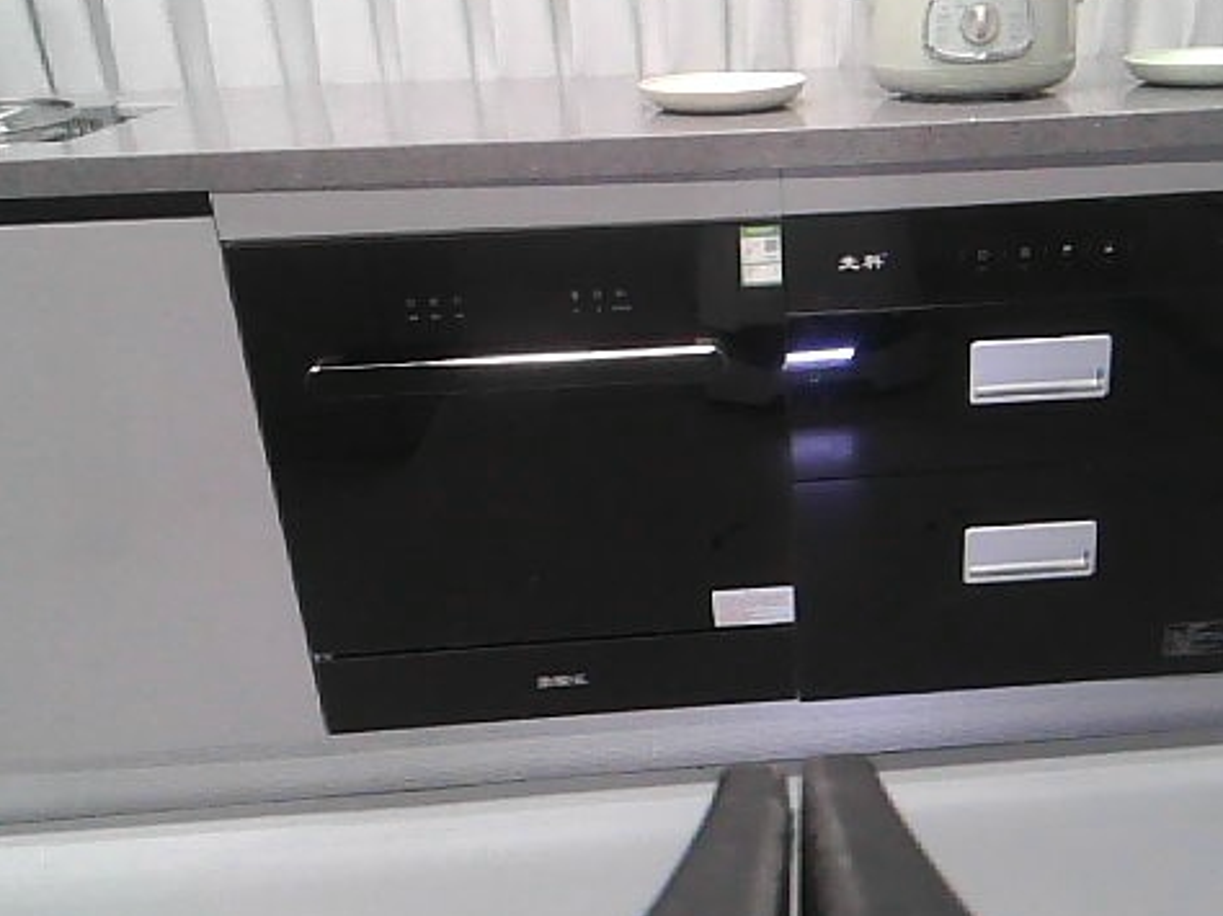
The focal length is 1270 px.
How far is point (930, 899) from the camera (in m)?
0.09
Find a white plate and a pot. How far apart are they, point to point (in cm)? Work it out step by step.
White plate: pixel (682, 91), depth: about 142.5 cm
Pot: pixel (953, 37), depth: about 139.5 cm
Gap in the image plane: about 30.2 cm
Depth gap = 142.5 - 139.5 = 3.0 cm
Distance = sqrt(gap in the image plane^2 + depth gap^2) = sqrt(30.2^2 + 3.0^2) = 30.3 cm
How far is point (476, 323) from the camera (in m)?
1.38
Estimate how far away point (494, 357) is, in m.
1.39
